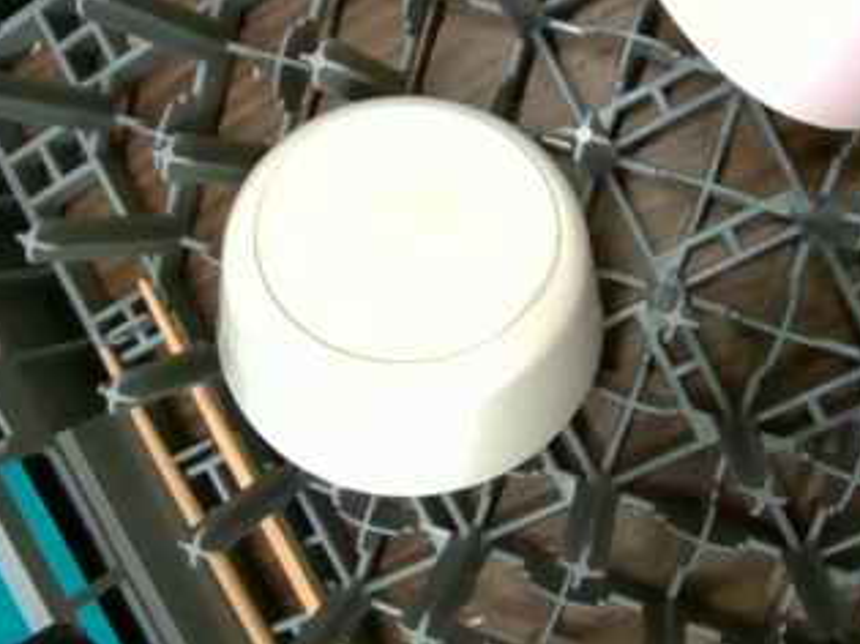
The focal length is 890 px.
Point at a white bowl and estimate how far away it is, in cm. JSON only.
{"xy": [408, 331], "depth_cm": 22.2}
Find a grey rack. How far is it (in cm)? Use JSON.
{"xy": [31, 99], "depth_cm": 29.3}
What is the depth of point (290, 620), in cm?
35.0
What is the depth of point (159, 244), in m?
0.325
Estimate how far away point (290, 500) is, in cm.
34.5
